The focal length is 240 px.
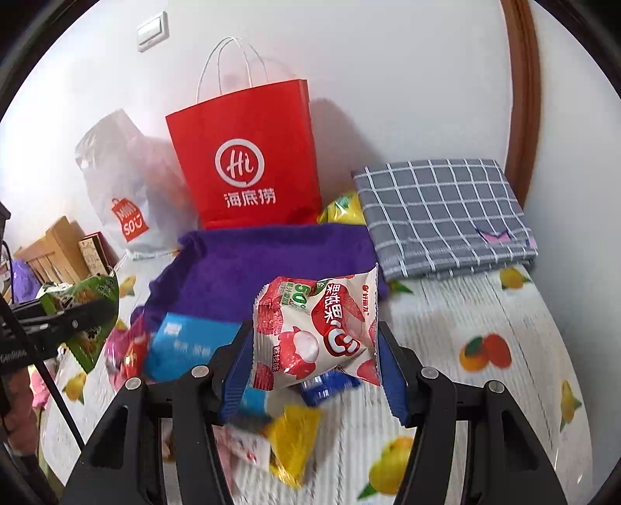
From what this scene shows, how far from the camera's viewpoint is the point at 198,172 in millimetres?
353

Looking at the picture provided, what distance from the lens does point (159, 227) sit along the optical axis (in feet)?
1.288

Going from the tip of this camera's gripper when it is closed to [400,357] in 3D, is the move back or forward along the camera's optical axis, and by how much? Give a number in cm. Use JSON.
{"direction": "back", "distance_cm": 5.1}

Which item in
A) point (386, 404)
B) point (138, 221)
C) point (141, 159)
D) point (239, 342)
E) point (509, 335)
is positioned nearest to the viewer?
point (239, 342)

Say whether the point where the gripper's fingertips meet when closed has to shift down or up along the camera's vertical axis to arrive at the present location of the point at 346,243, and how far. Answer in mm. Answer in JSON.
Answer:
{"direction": "up", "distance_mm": 69}

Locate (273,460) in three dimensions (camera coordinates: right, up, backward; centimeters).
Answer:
(-3.7, -17.3, -15.6)

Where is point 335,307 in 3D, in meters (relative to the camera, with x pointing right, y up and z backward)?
(0.009, -0.020, -0.109)

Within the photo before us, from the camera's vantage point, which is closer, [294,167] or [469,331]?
[469,331]

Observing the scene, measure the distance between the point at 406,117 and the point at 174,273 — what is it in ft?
1.718

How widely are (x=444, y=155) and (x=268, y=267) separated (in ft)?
1.417

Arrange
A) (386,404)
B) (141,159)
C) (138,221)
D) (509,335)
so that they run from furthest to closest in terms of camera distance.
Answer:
(138,221) > (141,159) > (509,335) > (386,404)

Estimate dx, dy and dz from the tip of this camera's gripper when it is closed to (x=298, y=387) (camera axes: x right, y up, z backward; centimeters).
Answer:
(-1.9, -9.1, -9.6)

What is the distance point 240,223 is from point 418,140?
1.293 ft

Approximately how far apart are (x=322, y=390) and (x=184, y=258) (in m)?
0.328

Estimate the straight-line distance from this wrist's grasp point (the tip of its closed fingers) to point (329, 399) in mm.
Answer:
140

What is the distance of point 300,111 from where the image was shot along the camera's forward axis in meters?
0.288

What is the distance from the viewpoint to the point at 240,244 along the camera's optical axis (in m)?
0.422

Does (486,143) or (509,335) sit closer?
(509,335)

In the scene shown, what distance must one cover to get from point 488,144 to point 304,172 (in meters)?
0.432

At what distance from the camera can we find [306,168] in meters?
0.350

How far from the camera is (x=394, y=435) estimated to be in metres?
0.181

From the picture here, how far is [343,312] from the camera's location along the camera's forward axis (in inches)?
4.25

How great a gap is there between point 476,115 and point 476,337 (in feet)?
1.477

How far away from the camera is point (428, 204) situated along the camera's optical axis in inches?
14.91

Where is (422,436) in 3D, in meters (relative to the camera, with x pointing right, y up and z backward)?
(0.027, -0.044, -0.045)

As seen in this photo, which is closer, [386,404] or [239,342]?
[239,342]

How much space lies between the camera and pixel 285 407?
16.1cm
